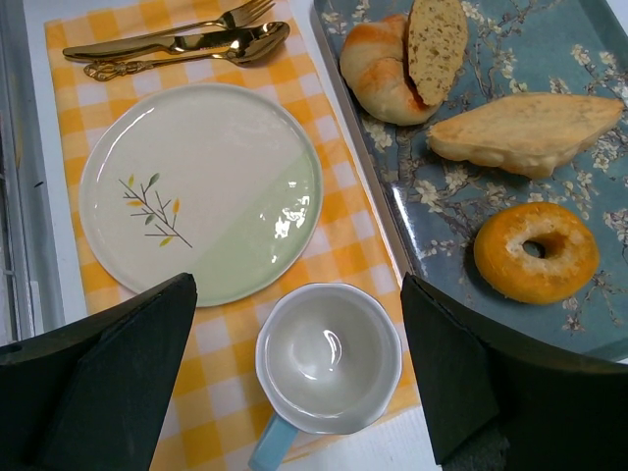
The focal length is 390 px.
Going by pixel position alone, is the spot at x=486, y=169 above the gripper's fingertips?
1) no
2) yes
2
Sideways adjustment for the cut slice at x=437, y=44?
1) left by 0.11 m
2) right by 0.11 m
2
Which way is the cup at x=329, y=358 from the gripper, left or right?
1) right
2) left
1
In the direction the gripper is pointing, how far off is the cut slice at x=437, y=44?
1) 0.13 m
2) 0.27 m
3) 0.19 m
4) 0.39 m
2
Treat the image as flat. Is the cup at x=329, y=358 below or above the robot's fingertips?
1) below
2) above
1
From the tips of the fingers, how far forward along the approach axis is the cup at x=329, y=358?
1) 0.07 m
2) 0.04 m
2
